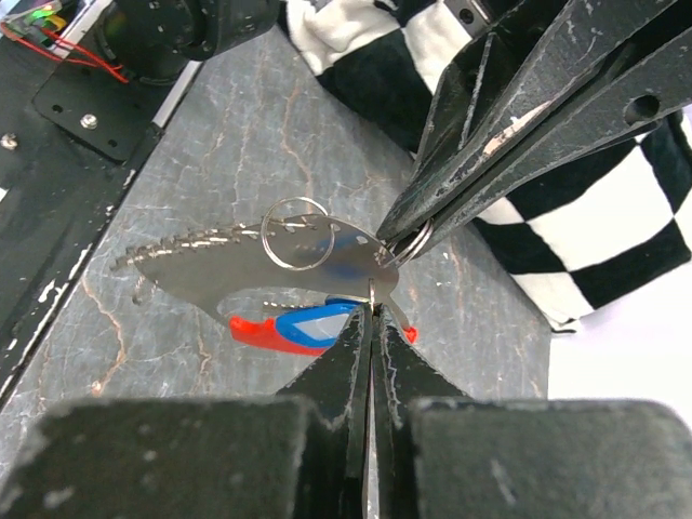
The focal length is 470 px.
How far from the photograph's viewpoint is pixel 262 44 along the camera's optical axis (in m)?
0.498

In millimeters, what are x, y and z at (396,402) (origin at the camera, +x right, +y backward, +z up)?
(8, -73, -22)

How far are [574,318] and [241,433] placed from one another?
83.9cm

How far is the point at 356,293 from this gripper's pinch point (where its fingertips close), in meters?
0.012

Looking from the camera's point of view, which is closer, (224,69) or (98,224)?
(98,224)

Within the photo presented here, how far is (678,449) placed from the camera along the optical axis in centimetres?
2.9

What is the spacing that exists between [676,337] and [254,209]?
66.8cm

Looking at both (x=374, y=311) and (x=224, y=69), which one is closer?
(x=374, y=311)

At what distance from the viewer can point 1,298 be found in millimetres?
311

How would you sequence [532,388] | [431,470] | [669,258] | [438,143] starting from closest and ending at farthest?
[431,470] → [438,143] → [669,258] → [532,388]

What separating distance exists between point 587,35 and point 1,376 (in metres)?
0.359

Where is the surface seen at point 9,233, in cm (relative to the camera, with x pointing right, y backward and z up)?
(-22.0, -32.0, 1.7)

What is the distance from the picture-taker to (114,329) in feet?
1.154

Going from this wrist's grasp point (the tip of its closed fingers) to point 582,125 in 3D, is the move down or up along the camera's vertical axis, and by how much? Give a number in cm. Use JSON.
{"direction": "up", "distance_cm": 5.4}

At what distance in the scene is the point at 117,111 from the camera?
0.375 metres

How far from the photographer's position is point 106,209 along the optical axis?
364 mm

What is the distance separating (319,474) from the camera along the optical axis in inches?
1.70

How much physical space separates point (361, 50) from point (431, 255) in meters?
0.269

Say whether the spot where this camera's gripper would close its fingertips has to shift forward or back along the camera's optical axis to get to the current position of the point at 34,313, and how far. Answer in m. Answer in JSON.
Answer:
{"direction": "forward", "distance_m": 0.172}

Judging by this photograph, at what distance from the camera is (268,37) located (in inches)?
19.92

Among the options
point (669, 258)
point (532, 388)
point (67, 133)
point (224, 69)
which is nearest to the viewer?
point (67, 133)

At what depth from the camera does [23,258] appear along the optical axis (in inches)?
12.72

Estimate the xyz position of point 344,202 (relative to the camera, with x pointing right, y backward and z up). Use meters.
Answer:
(-0.001, -0.534, 0.064)

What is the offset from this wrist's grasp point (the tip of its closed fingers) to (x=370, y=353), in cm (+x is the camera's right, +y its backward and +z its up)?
(-0.3, 4.5, -0.4)

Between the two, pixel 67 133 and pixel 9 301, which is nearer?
pixel 9 301

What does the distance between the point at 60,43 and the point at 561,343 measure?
32.38 inches

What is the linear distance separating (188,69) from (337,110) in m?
0.181
